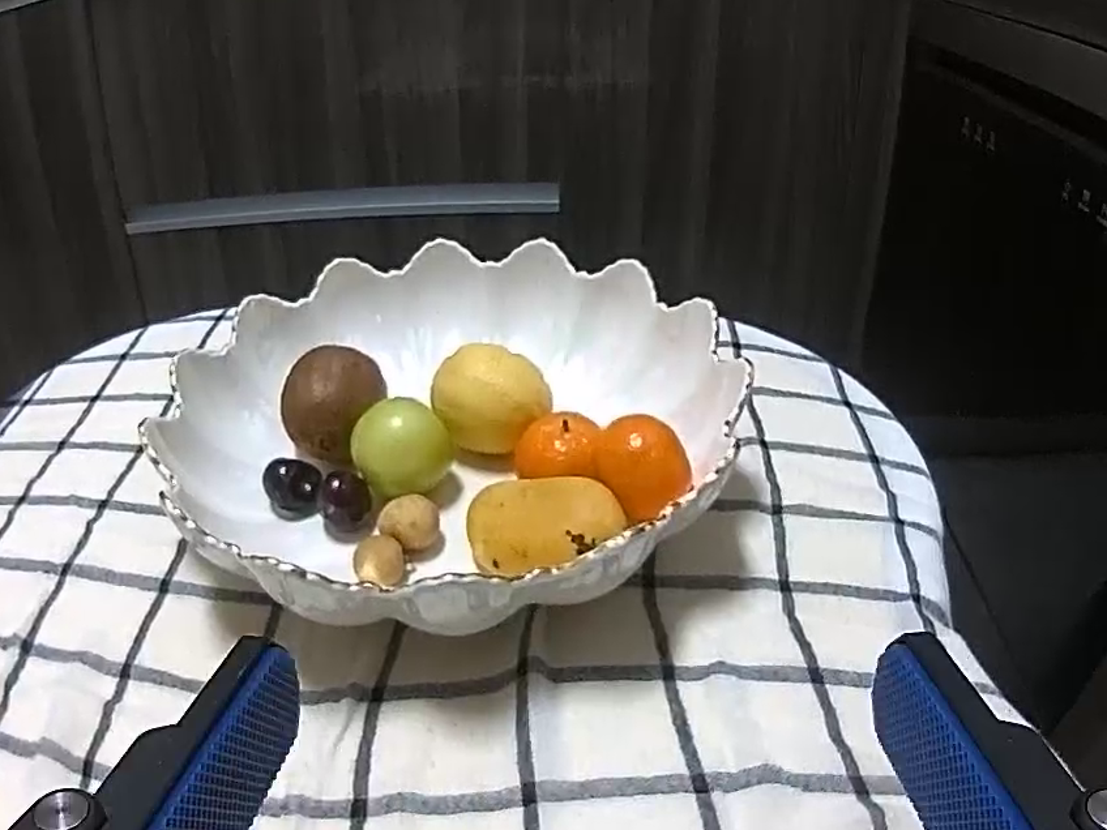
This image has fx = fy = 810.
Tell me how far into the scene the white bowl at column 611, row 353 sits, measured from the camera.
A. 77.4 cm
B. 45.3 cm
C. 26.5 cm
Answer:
B
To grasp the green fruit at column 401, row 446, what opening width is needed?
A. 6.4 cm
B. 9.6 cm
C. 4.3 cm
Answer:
C
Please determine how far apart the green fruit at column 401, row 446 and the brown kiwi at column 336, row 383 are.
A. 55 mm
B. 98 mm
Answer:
A
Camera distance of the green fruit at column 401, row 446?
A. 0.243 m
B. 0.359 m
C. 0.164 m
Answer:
B
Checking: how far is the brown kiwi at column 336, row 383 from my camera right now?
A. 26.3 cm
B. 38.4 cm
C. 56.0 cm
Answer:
B
